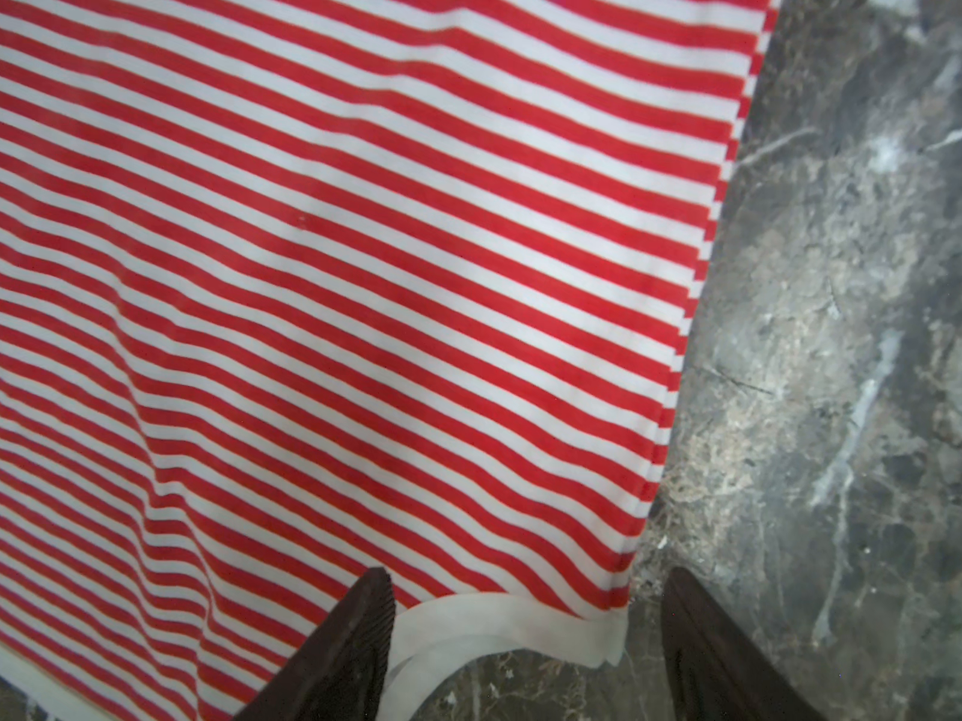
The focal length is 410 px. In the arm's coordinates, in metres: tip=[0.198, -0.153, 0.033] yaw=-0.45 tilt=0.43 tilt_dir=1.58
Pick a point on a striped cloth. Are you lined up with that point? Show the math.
Striped cloth: at (333, 236)
Going straight down, the gripper lands at: (542, 534)
Gap right in the image ≈ -0.065 m
Gap up in the image ≈ 0.084 m
Image right, in the arm's axes = (cos(yaw), sin(yaw)) = (cos(-0.45), sin(-0.45)) = (0.900, -0.435)
Image up, in the arm's axes = (-sin(yaw), cos(yaw)) = (0.435, 0.900)
Move = gap right * image right + gap up * image up = -0.065 * (0.900, -0.435) + 0.084 * (0.435, 0.900) = (-0.022, 0.104) m
Target = tip + move = (0.198, -0.153) + (-0.022, 0.104) = (0.176, -0.049) m
Distance to move = sqrt((-0.022)^2 + 0.104^2) = 0.106 m
Lined up (within 0.02 m)? 0.106 >= 0.02, so no
